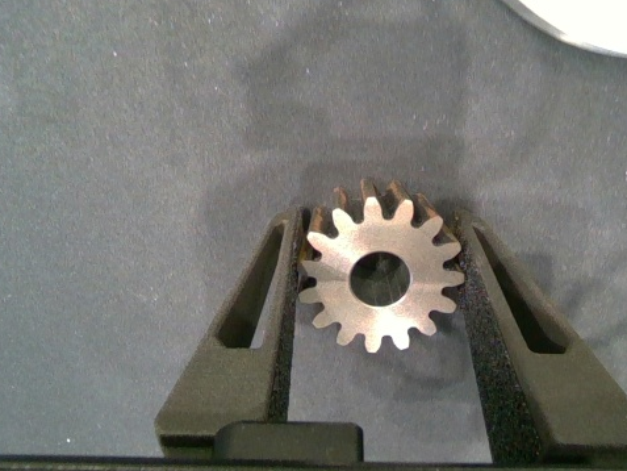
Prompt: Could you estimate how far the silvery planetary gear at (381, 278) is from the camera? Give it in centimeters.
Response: 12.0 centimeters.

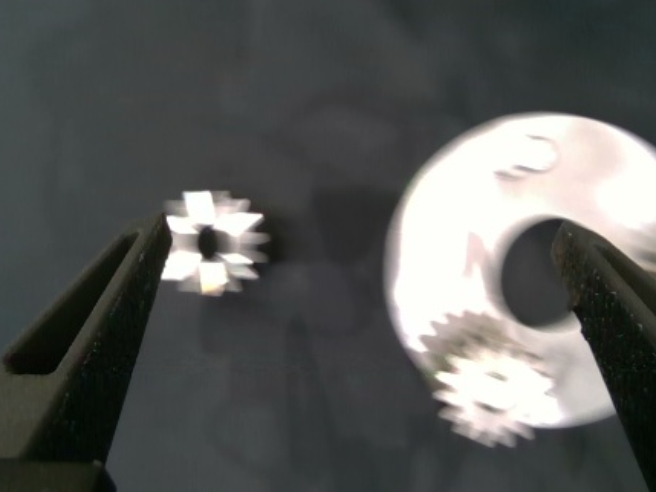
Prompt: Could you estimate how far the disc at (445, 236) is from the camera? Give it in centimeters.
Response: 21.2 centimeters.

